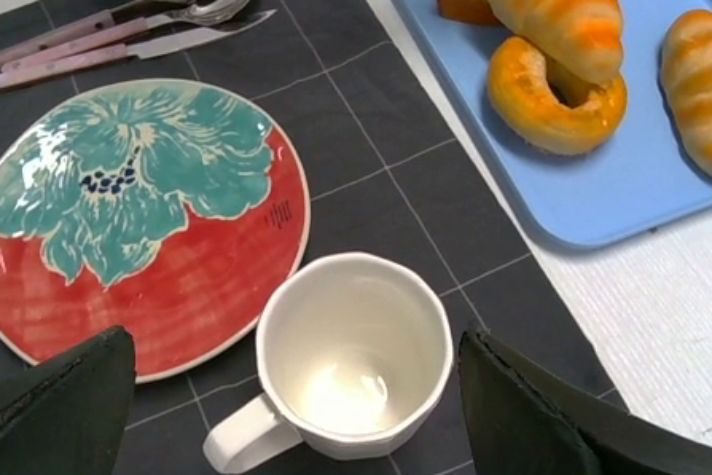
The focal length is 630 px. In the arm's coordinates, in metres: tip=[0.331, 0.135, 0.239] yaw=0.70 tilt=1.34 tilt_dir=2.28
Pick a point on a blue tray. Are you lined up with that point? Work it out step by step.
Blue tray: pixel (637, 184)
Spot straight below the gripper: (313, 436)
Error right in the image ≈ 0.208 m
Error up in the image ≈ 0.182 m
Image right, in the arm's axes = (cos(yaw), sin(yaw)) = (cos(0.70), sin(0.70)) = (0.765, 0.644)
Image up, in the arm's axes = (-sin(yaw), cos(yaw)) = (-0.644, 0.765)
Move = error right × image right + error up × image up = 0.208 × (0.765, 0.644) + 0.182 × (-0.644, 0.765) = (0.042, 0.273) m
Target = tip + move = (0.331, 0.135) + (0.042, 0.273) = (0.373, 0.408) m
Length of the move = √(0.042² + 0.273²) = 0.276 m
Lined up (within 0.02 m)? 0.276 ≥ 0.02, so no
